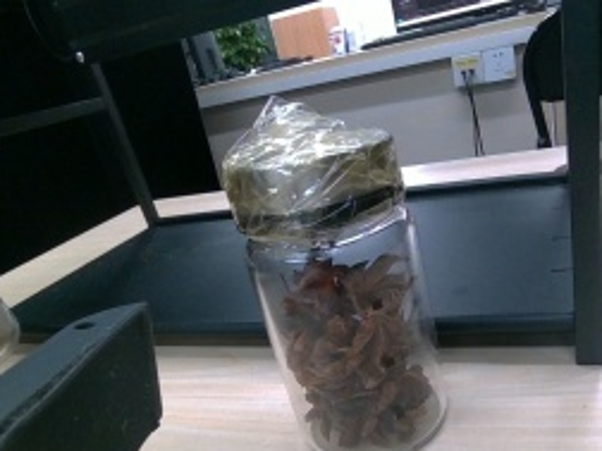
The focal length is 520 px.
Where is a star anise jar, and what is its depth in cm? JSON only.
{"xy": [354, 297], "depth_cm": 18.5}
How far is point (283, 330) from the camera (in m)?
0.20
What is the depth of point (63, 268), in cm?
59.5
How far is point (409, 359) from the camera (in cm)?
20.2
